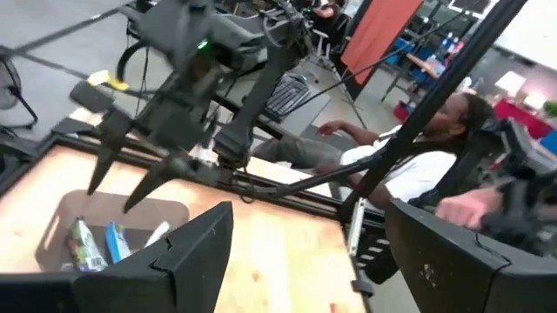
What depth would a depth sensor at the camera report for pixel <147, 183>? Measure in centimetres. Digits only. 33.5
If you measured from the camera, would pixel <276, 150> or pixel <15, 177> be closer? pixel <15, 177>
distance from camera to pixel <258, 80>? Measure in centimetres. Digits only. 60.9
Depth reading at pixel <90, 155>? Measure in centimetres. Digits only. 62.0
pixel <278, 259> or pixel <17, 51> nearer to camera pixel <278, 259>
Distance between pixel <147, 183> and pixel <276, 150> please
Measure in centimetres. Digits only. 128.1
